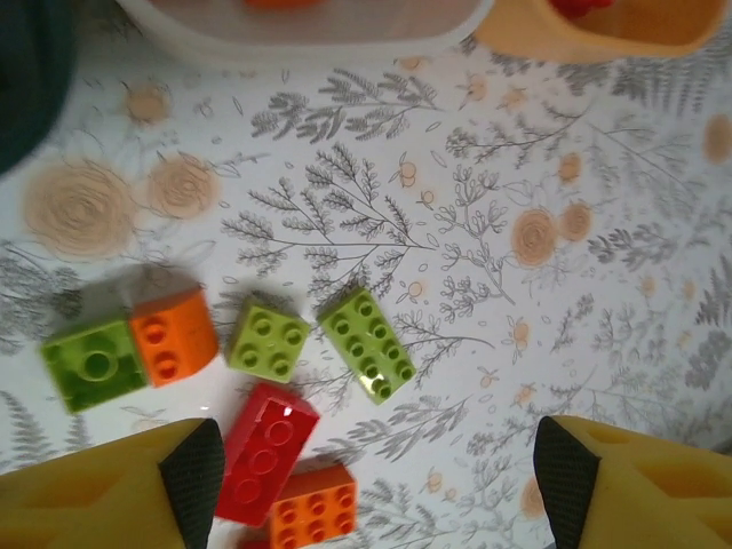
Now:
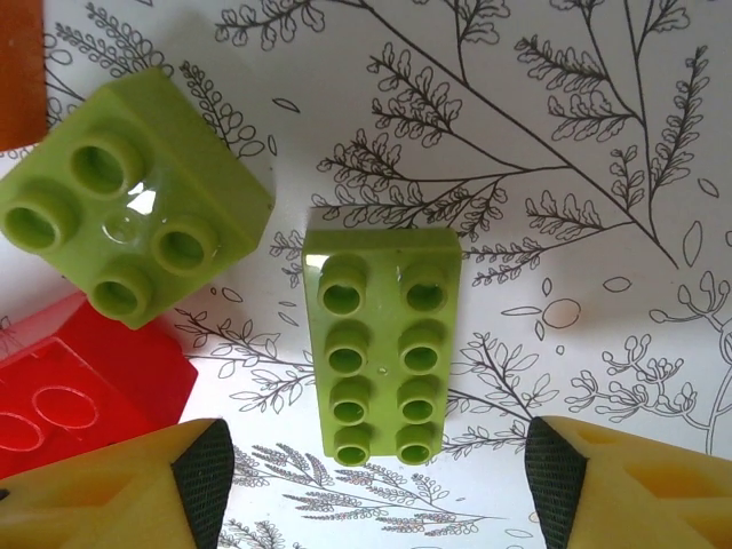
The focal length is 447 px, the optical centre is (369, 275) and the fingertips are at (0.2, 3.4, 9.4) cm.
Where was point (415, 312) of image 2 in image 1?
[367, 317]
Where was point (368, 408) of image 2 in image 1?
[378, 367]
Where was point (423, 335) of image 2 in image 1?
[376, 323]
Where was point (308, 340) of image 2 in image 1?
[340, 359]
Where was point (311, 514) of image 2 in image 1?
[394, 457]
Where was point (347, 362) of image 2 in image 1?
[359, 351]
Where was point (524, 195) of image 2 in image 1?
[372, 262]
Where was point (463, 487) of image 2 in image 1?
[444, 389]
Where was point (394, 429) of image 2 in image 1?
[392, 368]
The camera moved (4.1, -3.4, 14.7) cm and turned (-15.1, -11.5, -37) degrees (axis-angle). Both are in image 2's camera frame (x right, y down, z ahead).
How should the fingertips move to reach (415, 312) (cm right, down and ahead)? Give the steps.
Same point in image 1: (367, 317)
Lens distortion: small
Corrected for the turn = (367, 317) rotated by (15.1, 11.5, 37) degrees = (464, 225)
Shift in y = 225 - 312 = -87 px
Pixels from centre = 225 - 275 = -50 px
Depth = (focal length * move down - pixels from centre * move ahead) / shift = (447 * (-3.4) - (-50) * 14.7) / (-87) = (-1519.8 - (-735)) / (-87) = -784.8 / (-87) = 9.0 cm
Right of the camera = (x - centre x) * depth / focal length = (415 - 369) * 9.0 / 447 = 0.9 cm
Down from the camera = (y - centre y) * depth / focal length = (312 - 275) * 9.0 / 447 = 0.7 cm
From the fingertips = (right, down, depth) - fingertips = (0.9, 0.7, 9.0) - (0.2, 3.4, 9.4) = (0.7, -2.7, -0.4) cm
If I closed now, would that point be between the fingertips? no
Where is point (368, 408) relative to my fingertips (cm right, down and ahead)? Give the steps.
Same point in image 1: (378, 367)
Lens distortion: small
Corrected for the turn = (378, 367) rotated by (15.1, 11.5, 37) degrees = (442, 271)
Shift in y = 271 - 408 = -137 px
Pixels from centre = 271 - 275 = -4 px
Depth = (focal length * move down - pixels from centre * move ahead) / shift = (447 * (-3.4) - (-4) * 14.7) / (-137) = (-1519.8 - (-58.8)) / (-137) = -1461 / (-137) = 10.7 cm
Right of the camera = (x - centre x) * depth / focal length = (368 - 369) * 10.7 / 447 = 0.0 cm
Down from the camera = (y - centre y) * depth / focal length = (408 - 275) * 10.7 / 447 = 3.2 cm
From the fingertips = (right, down, depth) - fingertips = (0.0, 3.2, 10.7) - (0.2, 3.4, 9.4) = (-0.2, -0.2, 1.3) cm
If I closed now, would that point be between the fingertips? maybe
